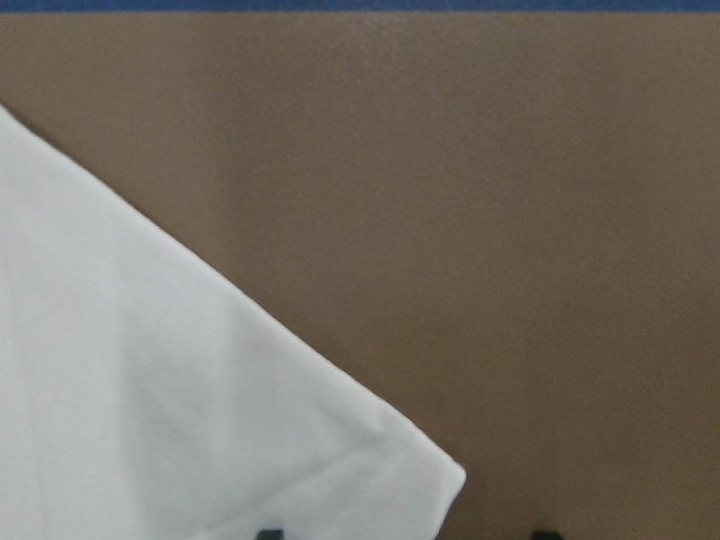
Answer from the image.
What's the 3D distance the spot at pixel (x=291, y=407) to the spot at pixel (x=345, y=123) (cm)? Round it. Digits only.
8
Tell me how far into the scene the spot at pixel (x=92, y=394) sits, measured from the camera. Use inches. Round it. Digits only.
6
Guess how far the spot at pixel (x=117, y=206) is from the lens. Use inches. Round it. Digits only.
6
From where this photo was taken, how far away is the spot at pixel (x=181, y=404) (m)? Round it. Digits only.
0.15
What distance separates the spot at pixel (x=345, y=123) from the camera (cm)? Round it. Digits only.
14
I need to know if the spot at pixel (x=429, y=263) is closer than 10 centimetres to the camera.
no
